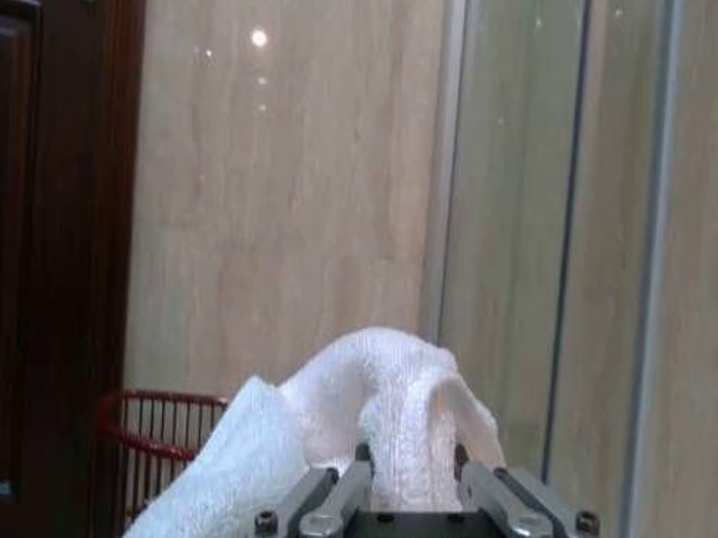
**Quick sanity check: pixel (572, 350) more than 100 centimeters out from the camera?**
no

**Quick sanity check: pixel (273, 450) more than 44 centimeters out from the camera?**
no

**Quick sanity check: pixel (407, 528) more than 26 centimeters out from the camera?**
no

